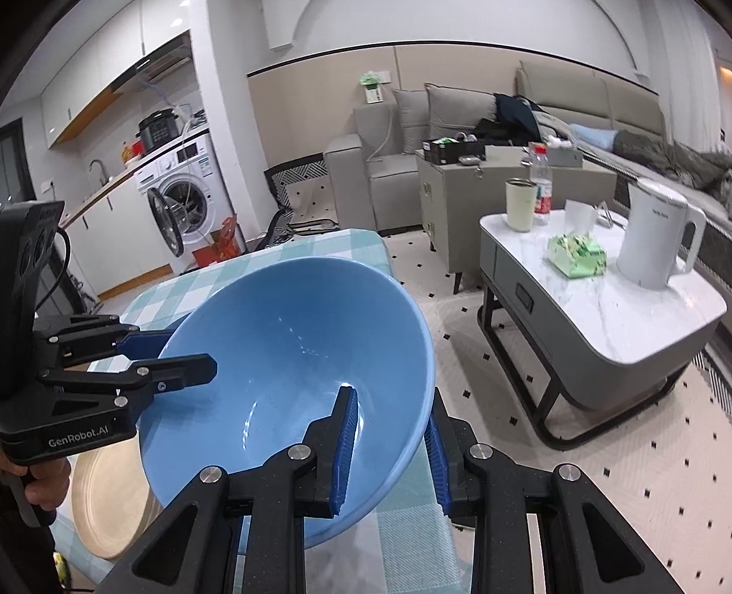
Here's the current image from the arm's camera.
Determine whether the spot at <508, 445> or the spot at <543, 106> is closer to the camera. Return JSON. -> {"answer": "spot at <508, 445>"}
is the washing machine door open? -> Yes, it's open.
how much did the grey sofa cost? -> I can't tell the sofa's price from a photo.
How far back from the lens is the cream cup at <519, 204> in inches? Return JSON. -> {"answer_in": 25.6}
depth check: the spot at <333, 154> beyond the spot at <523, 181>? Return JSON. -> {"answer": true}
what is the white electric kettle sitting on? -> The kettle is on the white marble-look top of the coffee table.
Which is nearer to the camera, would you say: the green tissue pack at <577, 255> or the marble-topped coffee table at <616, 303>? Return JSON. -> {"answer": "marble-topped coffee table"}
